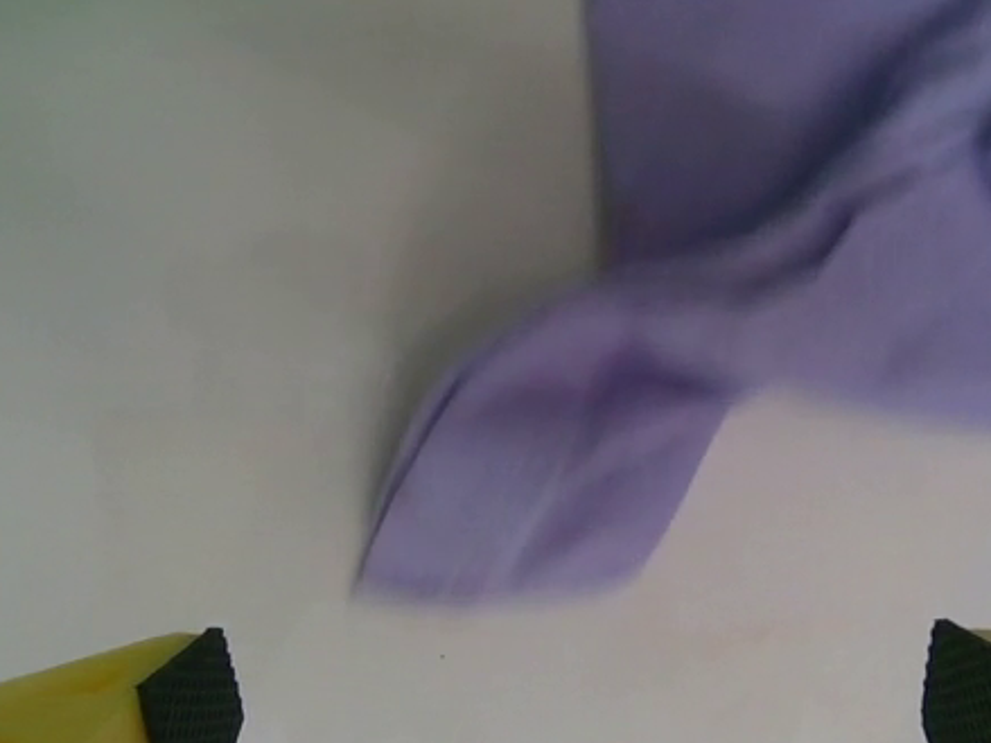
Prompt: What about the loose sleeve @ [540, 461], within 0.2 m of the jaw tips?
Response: yes

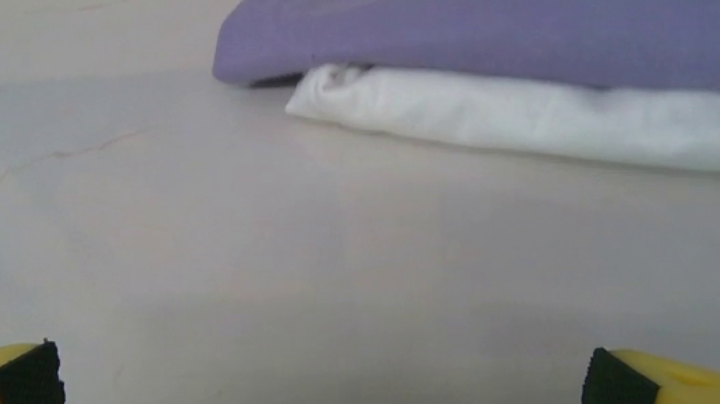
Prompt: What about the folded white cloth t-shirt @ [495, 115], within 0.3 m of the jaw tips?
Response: yes

